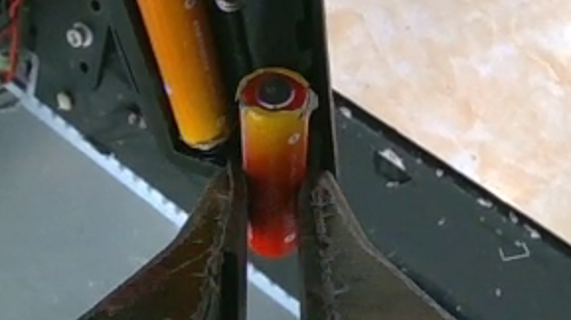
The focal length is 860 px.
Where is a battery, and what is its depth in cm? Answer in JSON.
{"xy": [273, 95], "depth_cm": 12.5}
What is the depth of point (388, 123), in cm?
37.6
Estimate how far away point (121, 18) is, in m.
0.135
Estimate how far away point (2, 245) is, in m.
0.583
